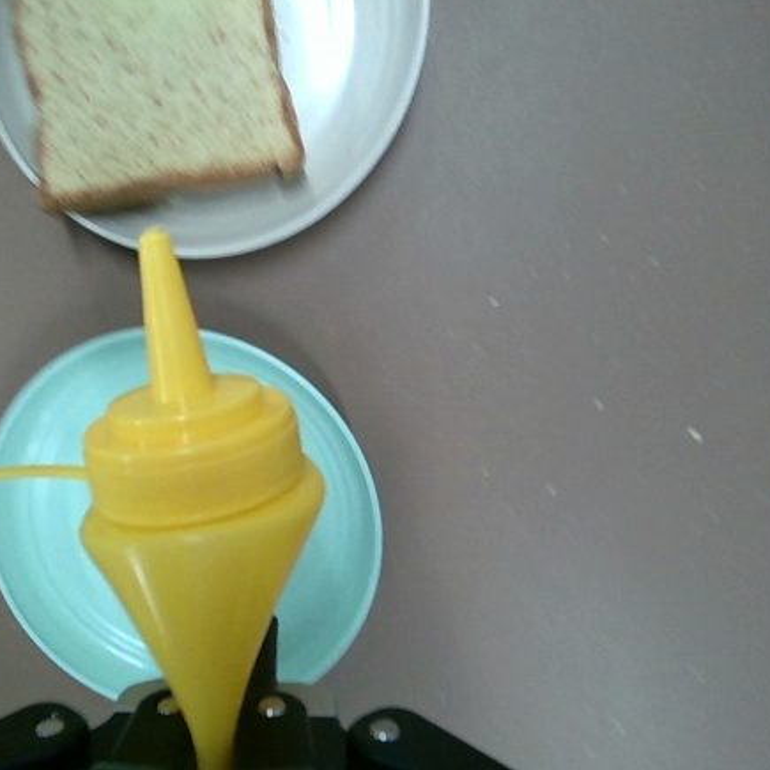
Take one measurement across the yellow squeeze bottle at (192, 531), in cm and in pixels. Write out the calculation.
True size ~ 3.6 cm
Edge pixels: (95, 505), (294, 560)
Size in the image = sqrt((294 - 95)**2 + (560 - 505)**2) = 206 px
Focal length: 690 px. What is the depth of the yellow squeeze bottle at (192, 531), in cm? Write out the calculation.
Depth = focal length * true size / size in the image = 690 * 3.6 / 206 = 12.1 cm
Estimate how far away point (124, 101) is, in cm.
29.1
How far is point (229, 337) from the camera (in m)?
0.31
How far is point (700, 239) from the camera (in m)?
0.30
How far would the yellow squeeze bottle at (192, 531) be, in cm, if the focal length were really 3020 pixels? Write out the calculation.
Depth = focal length * true size / size in the image = 3020 * 3.6 / 206 = 52.8 cm
